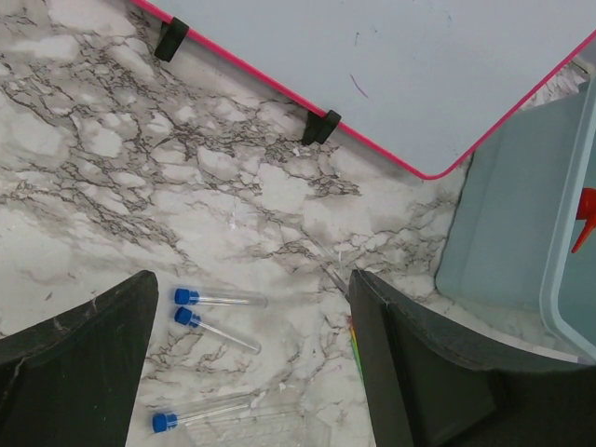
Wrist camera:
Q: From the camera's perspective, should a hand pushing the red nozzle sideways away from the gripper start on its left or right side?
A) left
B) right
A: A)
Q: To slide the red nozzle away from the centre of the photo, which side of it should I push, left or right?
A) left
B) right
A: A)
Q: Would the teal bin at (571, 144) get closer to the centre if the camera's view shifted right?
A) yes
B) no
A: A)
